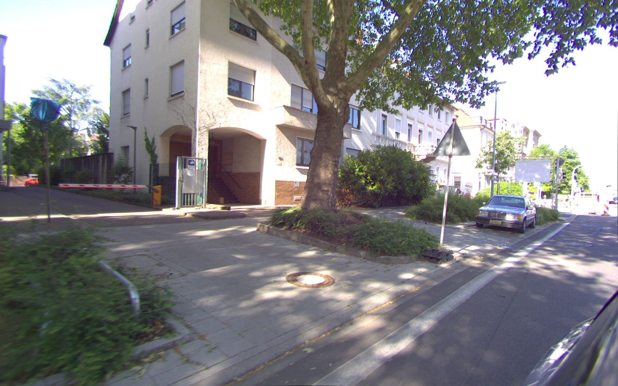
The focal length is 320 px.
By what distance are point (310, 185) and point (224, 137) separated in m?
14.3

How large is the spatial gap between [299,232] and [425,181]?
55.7 ft

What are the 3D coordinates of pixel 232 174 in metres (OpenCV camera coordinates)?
(-4.72, -0.93, 20.93)

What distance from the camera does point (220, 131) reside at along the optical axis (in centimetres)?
1897

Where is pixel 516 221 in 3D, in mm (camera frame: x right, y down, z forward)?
(8107, 1185, 12261)

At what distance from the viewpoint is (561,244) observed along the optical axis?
31.0 feet

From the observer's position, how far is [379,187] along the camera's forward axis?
60.6 feet

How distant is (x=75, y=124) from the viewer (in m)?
47.6

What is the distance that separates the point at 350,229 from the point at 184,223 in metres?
5.51

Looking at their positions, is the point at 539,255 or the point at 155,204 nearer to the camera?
the point at 539,255

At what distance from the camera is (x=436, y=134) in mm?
36226

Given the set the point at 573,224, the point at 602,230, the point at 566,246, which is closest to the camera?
the point at 566,246

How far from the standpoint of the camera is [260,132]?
58.6 feet

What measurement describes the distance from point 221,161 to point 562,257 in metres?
19.2

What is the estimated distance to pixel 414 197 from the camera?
22.8 metres

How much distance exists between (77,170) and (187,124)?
20.3 m

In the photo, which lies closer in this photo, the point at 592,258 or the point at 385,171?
the point at 592,258

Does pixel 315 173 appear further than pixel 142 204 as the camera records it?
No

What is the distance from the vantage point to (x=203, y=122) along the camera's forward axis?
1541 centimetres

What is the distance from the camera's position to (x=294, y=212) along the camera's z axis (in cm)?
829

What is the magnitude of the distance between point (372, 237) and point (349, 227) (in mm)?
719

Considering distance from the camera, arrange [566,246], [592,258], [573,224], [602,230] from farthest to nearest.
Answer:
[573,224] > [602,230] > [566,246] > [592,258]

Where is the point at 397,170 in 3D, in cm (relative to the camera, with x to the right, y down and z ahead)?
(579, -113, 2002)
